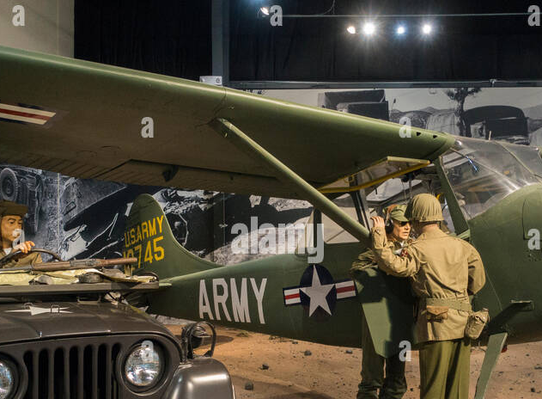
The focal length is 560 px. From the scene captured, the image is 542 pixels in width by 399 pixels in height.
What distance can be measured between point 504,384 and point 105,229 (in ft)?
21.6

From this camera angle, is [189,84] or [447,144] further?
[447,144]

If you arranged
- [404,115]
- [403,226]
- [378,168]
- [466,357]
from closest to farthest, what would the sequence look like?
[466,357], [403,226], [378,168], [404,115]

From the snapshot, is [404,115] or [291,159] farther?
[404,115]

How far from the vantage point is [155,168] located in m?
5.22

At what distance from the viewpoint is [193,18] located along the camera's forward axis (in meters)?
10.2

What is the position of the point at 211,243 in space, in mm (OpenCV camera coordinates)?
(-1020, 790, 9736)

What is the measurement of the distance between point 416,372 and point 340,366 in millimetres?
932

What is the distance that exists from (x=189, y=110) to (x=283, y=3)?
6.77 metres

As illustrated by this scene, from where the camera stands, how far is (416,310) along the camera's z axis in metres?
4.07

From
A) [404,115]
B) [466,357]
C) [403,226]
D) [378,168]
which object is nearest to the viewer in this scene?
[466,357]

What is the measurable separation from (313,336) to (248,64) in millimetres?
6346

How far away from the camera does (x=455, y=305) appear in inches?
142

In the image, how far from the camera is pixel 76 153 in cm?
471

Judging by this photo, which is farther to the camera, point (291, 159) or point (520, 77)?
point (520, 77)

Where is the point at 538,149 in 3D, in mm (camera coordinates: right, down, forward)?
(2362, -425, 5056)

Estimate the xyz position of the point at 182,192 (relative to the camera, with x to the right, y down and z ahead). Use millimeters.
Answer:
(-1479, -89, 9578)

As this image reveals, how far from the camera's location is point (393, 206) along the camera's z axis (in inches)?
190

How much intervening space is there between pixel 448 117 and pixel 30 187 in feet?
21.5

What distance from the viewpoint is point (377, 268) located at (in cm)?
417

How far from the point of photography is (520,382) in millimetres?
6013

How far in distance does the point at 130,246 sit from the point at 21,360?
5409 mm

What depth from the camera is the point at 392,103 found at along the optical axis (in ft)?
31.1
